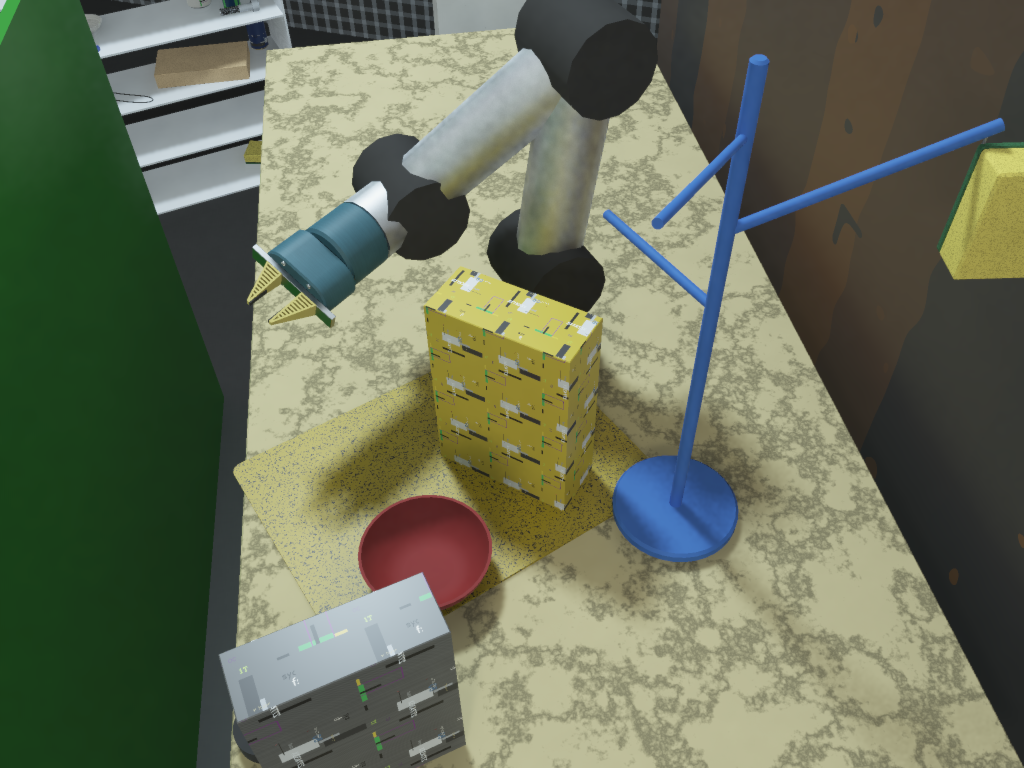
Operator: Let me know the depth of the bowl at pixel column 427, row 547.
Robot: 0.951m
Operator: Let me know the depth of the point at column 1009, row 273.
Robot: 0.702m
Operator: Let me know the depth of the box at pixel column 514, row 384.
Robot: 0.879m
Operator: Let me know the depth of the point at column 219, row 288.
Robot: 2.593m
Operator: Let me know the depth of the point at column 446, row 256.
Robot: 1.276m
Operator: Let me know the depth of the point at column 382, row 525.
Robot: 0.938m
